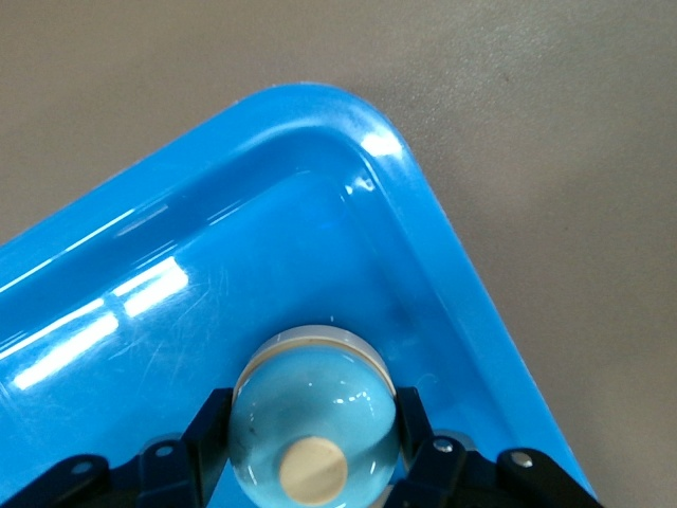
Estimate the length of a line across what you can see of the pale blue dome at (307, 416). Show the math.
Actual size ~ 5.2 cm
Edge pixels: (231, 416), (396, 416)
Size in the image = 396 - 231 = 165 px
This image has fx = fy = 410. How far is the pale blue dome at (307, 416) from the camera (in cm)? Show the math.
Distance from the camera = focal length * actual size / size in the image = 410 * 5.2 / 165 = 12.9 cm
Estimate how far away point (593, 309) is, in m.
0.16
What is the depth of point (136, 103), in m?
0.15
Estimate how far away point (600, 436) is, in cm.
16.9
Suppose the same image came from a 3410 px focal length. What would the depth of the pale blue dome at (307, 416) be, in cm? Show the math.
Distance from the camera = focal length * actual size / size in the image = 3410 * 5.2 / 165 = 107.5 cm
